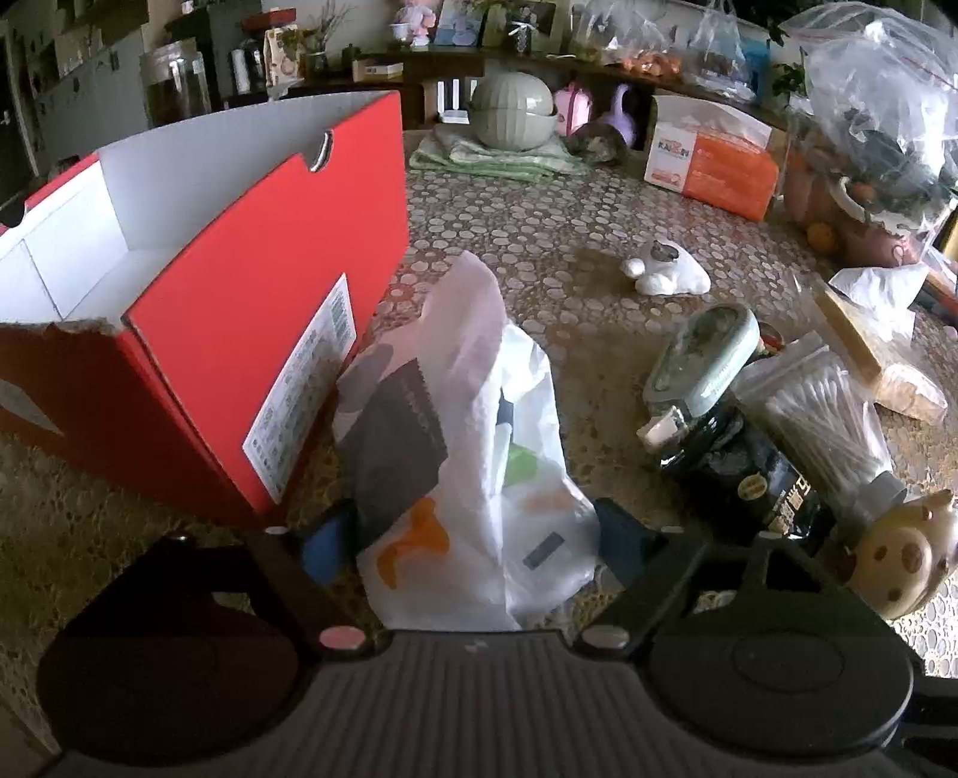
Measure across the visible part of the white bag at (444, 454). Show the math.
True size ~ 6.6 cm
Opposite edges: (354, 482), (557, 420)
Apparent size = sqrt((557 - 354)**2 + (482 - 420)**2) = 212 px
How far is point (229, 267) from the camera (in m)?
0.112
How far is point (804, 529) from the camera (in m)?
0.135
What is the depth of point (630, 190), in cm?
38.1
